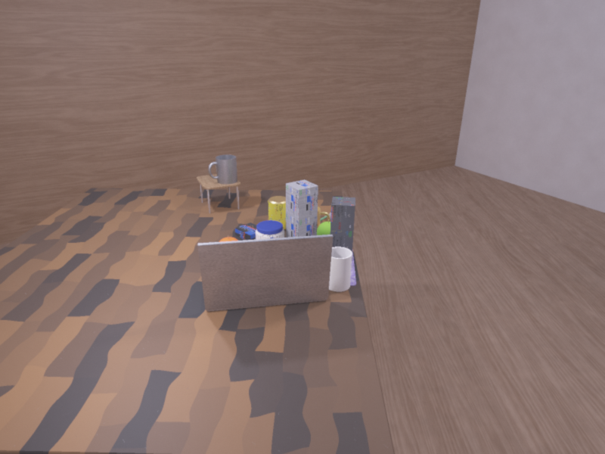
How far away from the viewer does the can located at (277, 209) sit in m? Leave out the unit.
1.50

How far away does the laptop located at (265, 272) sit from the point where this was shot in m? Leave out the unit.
1.04

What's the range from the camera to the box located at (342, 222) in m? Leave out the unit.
1.27

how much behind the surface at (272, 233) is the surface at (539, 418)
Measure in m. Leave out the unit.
0.42

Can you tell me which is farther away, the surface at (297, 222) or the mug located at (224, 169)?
mug located at (224, 169)

